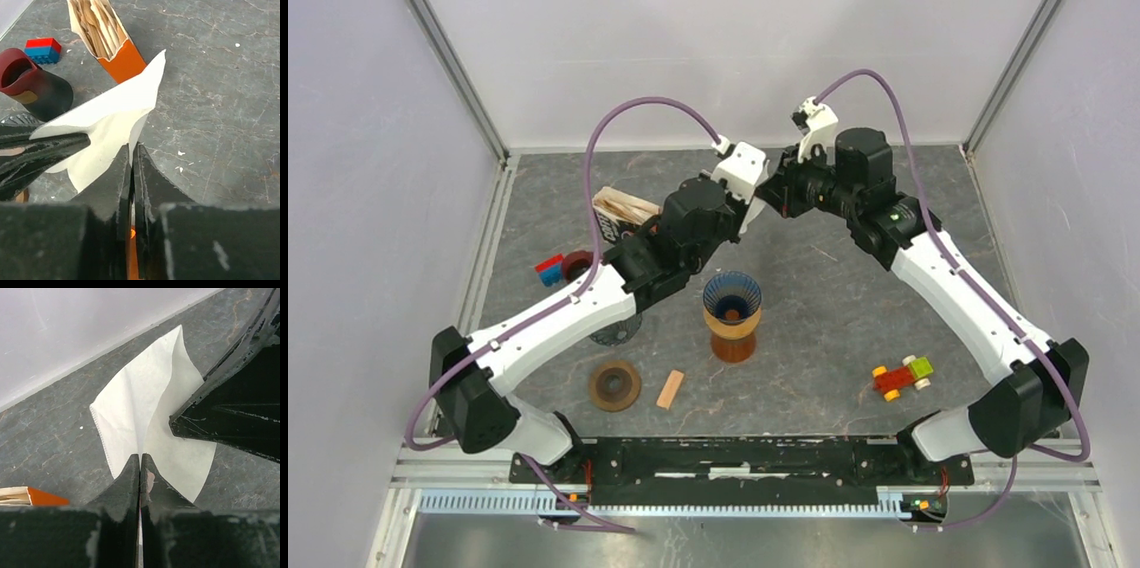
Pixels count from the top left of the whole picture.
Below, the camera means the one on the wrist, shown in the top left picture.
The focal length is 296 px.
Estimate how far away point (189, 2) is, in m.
0.55
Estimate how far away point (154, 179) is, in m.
0.10
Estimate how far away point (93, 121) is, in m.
0.15
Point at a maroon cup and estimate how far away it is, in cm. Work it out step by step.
Pixel: (27, 82)
Edge pixels: (19, 102), (41, 69)
Span in the image = √((41 - 19)² + (102 - 69)²) = 40 px
Physical span ≈ 6.6 cm
Depth = focal length · physical span / span in the image = 296 · 6.6 / 40 = 48.8 cm
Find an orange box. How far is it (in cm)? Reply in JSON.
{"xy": [104, 28], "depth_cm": 43.8}
